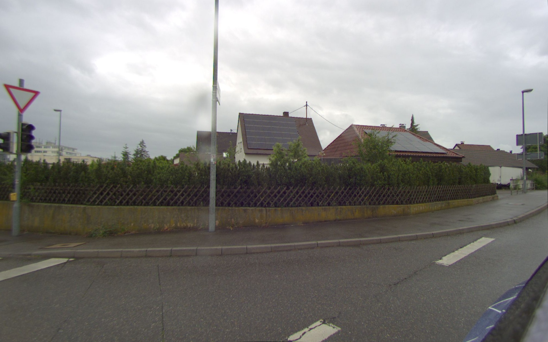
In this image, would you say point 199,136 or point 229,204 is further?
point 199,136

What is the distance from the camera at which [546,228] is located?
7681mm

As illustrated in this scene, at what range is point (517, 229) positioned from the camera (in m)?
7.39

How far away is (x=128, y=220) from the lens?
774 cm

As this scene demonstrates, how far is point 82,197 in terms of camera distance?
26.1 feet

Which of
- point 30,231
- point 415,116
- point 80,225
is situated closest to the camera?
point 80,225

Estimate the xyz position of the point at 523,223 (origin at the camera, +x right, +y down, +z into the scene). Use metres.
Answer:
(7.30, 1.56, 8.17)

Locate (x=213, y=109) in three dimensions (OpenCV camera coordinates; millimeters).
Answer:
(-1464, -1452, 7366)

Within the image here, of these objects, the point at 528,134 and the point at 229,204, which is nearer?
the point at 229,204

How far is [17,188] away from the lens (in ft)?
29.3

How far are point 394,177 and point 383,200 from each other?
824 millimetres

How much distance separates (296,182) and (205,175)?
2.69 metres

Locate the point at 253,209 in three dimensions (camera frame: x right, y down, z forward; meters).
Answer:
(-0.46, 1.09, 7.72)

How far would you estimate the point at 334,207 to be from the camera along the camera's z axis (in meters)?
8.39

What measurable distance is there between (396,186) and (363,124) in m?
14.1

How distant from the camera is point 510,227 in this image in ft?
25.7

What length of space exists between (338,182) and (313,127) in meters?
26.8

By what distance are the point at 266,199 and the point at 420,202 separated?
568 cm

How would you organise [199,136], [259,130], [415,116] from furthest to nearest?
[199,136] > [415,116] > [259,130]

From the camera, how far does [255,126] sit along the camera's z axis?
1280 inches

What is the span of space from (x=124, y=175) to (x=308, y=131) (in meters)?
28.0

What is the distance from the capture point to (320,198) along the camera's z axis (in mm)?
8391
